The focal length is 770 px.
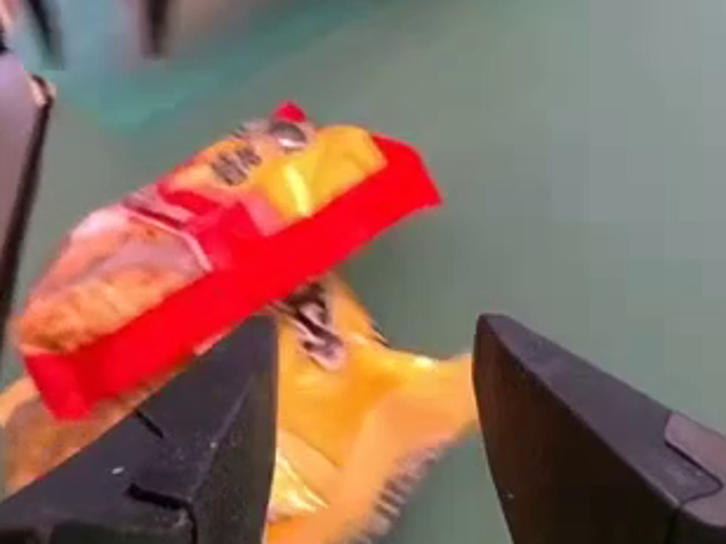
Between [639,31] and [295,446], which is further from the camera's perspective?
[639,31]

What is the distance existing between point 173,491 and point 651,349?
0.524ft

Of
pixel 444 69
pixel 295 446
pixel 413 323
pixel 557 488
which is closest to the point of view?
pixel 557 488

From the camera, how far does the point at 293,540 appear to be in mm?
164

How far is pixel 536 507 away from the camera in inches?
3.55

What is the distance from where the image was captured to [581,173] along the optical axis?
243mm

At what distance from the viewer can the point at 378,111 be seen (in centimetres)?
30.4

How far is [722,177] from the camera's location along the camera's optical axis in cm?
22.2

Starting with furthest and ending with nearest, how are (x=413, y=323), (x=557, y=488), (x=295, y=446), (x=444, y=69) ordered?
(x=444, y=69) → (x=413, y=323) → (x=295, y=446) → (x=557, y=488)

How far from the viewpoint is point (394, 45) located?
0.331 metres

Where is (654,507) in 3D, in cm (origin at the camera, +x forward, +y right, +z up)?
(6.6, 2.4, -2.0)

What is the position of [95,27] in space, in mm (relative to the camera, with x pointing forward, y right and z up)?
(333, -121, 111)

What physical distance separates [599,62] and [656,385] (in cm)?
13.4

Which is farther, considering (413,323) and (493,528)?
(413,323)

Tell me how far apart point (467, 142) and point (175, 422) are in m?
0.215

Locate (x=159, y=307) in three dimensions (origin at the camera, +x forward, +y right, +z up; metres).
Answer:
(0.178, -0.048, -0.008)

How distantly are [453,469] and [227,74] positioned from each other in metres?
0.239

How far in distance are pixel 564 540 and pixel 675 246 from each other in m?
0.148

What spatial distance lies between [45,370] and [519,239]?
0.139 meters

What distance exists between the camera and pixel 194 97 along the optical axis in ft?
1.214

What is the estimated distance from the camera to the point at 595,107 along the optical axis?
0.260 metres

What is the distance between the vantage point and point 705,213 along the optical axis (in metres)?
0.216
